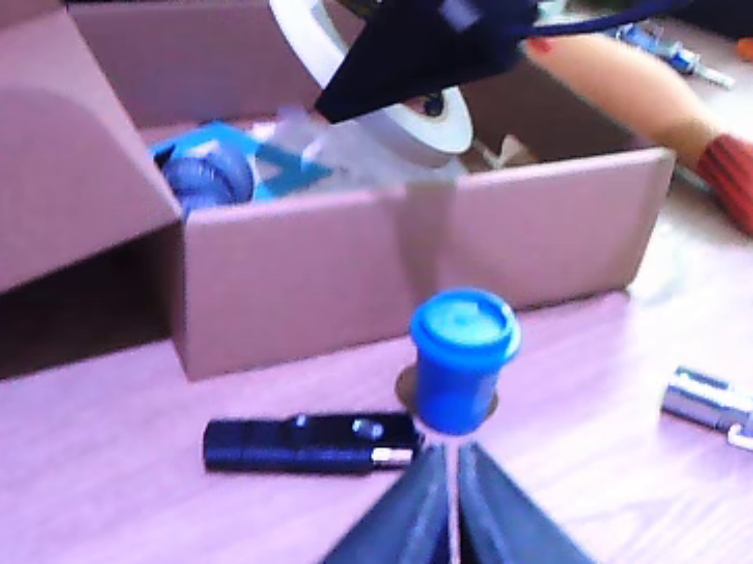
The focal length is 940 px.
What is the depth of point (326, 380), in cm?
34.5
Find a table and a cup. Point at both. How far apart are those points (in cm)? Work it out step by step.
Table: at (57, 548), depth ≈ 26.8 cm
Cup: at (463, 357), depth ≈ 30.4 cm
Offset across the image ≈ 12.7 cm
Depth offset = 30.4 − 26.8 = 3.6 cm
Total distance = √(offset across the image² + depth offset²) = √(12.7² + 3.6²) = 13.2 cm
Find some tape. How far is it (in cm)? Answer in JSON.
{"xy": [303, 1], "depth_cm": 36.2}
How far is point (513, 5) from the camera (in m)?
0.30
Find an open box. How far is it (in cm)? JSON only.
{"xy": [428, 260], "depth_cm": 35.2}
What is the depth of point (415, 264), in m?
0.35
